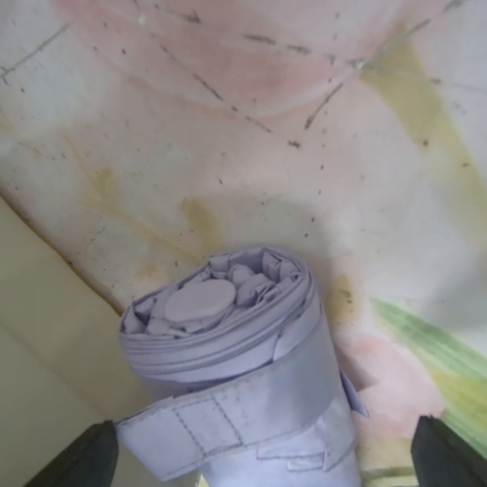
### The lilac umbrella at (243, 372): how far above or below the gripper axis, as the wrist camera sees it? Reply in plain English.
Offset is 2 cm up.

### what is distance of the lilac umbrella at (243, 372) to the camera
Reply in plain English.
Around 9 cm.

